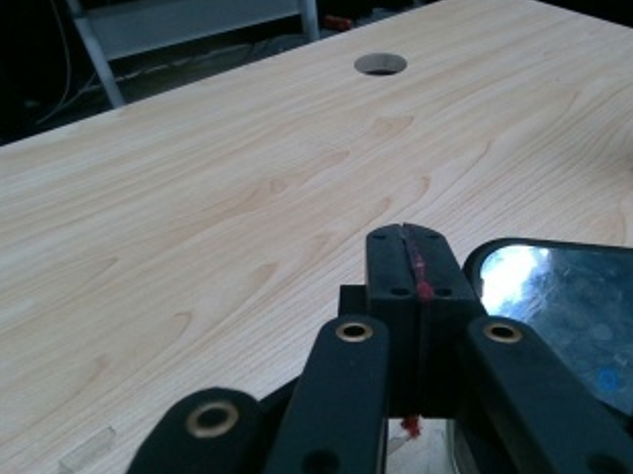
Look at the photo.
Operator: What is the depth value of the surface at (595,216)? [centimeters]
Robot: 24.8 cm.
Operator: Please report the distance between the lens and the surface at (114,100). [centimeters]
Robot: 144.8 cm.
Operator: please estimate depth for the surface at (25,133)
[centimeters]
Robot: 132.1 cm.
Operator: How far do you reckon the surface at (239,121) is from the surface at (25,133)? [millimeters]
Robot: 1241 mm.
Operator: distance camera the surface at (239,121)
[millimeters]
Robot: 356 mm.
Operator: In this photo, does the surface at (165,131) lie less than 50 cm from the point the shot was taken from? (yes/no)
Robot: Yes.
